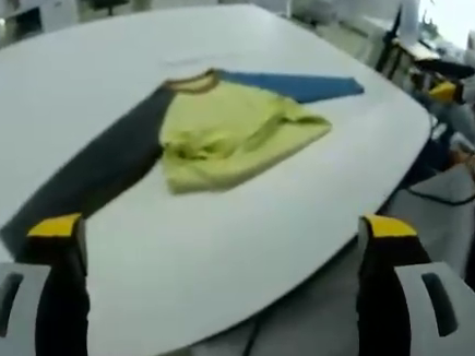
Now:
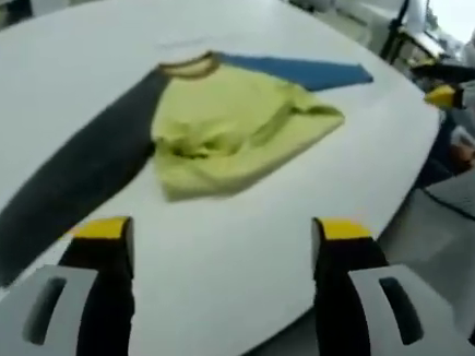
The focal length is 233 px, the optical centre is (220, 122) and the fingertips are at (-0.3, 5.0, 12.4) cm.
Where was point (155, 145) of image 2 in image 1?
[163, 149]
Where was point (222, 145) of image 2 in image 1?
[219, 149]
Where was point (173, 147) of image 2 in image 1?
[177, 151]
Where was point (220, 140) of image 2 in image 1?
[217, 145]
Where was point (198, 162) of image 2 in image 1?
[198, 162]
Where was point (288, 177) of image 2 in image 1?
[277, 177]
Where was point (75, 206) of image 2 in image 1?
[88, 200]
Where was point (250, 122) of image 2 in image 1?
[244, 131]
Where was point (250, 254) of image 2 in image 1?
[241, 239]
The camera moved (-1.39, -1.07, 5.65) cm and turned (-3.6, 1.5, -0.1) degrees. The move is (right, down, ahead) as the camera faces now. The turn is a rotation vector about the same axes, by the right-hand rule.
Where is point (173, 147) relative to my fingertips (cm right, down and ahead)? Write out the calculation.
In image 1: (177, 151)
Lens distortion: small
Without the rotation = (177, 151) rotated by (3.6, -1.5, 0.1) degrees = (171, 136)
Shift in y = 136 - 147 = -11 px
Pixels from centre = 136 - 122 = 14 px
Depth = (focal length * move down - pixels from centre * move ahead) / shift = (233 * (-1.07) - 14 * 5.65) / (-11) = (-249.31 - 79.1) / (-11) = -328.41 / (-11) = 29.9 cm
Right of the camera = (x - centre x) * depth / focal length = (173 - 220) * 29.9 / 233 = -6.0 cm
Down from the camera = (y - centre y) * depth / focal length = (147 - 122) * 29.9 / 233 = 3.2 cm
Offset = (right, down, depth) - fingertips = (-6.0, 3.2, 29.9) - (-0.3, 5.0, 12.4) = (-5.7, -1.8, 17.5) cm
Is that point where the fingertips would close? no
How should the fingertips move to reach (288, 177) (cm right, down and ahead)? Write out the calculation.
In image 1: (277, 177)
Lens distortion: too large to triangulate
Depth ~ 30.7 cm
Right of the camera ~ 9.5 cm
Down from the camera ~ 7.6 cm
Offset = (right, down, depth) - fingertips = (9.5, 7.6, 30.7) - (-0.3, 5.0, 12.4) = (9.8, 2.6, 18.3) cm
Is that point where the fingertips would close? no
